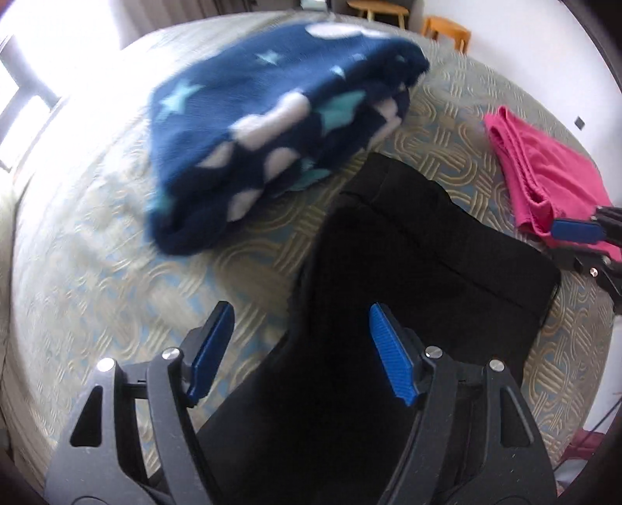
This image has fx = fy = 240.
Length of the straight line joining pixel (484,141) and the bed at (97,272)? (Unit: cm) I get 44.0 centimeters.
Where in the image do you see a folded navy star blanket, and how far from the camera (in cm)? (272,117), 12.6 centimeters
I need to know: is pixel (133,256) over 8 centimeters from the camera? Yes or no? yes
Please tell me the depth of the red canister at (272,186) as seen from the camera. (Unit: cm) I can't see the red canister here.
